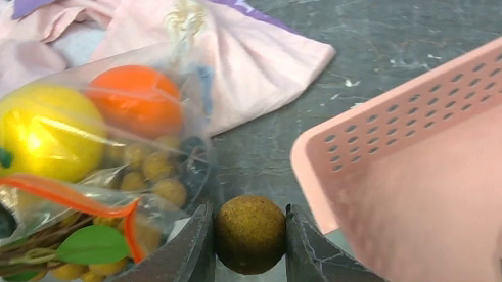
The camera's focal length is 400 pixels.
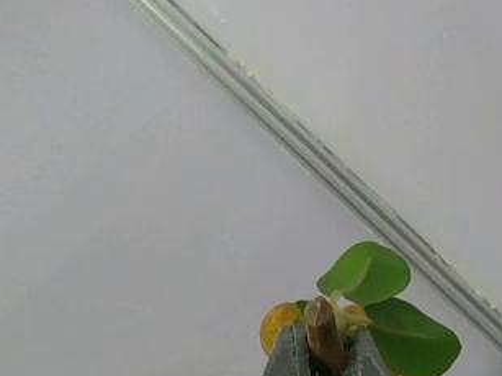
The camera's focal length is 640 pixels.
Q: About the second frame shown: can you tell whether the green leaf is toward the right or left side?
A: right
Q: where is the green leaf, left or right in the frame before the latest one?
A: left
